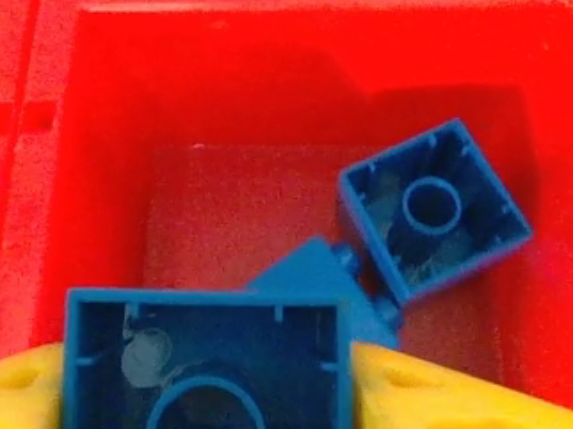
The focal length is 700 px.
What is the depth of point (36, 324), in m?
0.124
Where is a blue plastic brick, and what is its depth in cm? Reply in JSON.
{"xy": [209, 419], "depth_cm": 8.1}
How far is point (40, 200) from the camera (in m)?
0.132
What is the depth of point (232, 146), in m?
0.213
